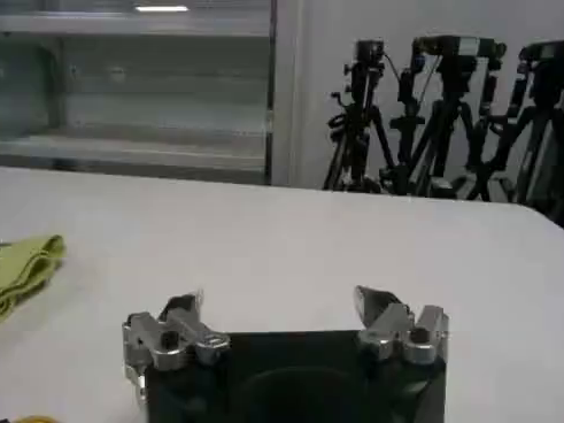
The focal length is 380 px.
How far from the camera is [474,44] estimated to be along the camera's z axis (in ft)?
3.574

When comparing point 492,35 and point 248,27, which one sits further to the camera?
point 492,35

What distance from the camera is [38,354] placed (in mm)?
267

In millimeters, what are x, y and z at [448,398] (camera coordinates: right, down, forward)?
(110, 123, 249)

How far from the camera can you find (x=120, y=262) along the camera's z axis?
39.7 cm

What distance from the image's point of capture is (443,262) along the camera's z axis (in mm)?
428

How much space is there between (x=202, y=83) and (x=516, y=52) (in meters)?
1.176

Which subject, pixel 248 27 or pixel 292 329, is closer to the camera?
pixel 292 329

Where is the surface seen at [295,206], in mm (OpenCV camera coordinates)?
(20, -7, 576)

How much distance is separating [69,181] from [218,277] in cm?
42.5

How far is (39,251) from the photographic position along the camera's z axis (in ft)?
1.173

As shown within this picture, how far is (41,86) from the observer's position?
1.401 m

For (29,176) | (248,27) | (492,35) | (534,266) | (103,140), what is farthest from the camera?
(492,35)

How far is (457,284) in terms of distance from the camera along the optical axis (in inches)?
15.12

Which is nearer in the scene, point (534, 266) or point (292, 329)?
point (292, 329)

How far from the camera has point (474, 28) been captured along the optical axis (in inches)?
56.26

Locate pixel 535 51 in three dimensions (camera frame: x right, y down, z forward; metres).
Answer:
(0.743, -0.468, 1.130)

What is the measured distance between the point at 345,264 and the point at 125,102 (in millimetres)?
1332

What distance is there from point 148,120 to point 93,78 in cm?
25.9

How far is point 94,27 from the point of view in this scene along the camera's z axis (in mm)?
1041

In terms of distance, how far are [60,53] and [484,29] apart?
5.236ft

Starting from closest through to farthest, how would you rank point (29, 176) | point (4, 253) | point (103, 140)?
point (4, 253) → point (29, 176) → point (103, 140)

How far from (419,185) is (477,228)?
66.1 centimetres
